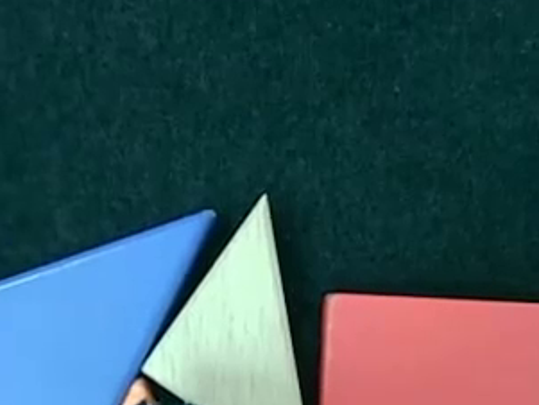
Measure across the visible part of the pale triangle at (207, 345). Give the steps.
Actual size ≈ 2.3 cm
Endpoints: (147, 356), (288, 332)
Size in pixels = √((288 - 147)² + (356 - 332)²) = 143 px
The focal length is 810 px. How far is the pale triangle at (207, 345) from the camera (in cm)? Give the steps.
Depth = focal length × actual size / size in pixels = 810 × 2.3 / 143 = 13.0 cm
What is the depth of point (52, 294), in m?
0.132
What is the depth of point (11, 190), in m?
0.140
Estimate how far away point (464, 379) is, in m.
0.131
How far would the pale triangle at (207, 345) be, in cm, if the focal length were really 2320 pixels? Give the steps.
Depth = focal length × actual size / size in pixels = 2320 × 2.3 / 143 = 37.3 cm
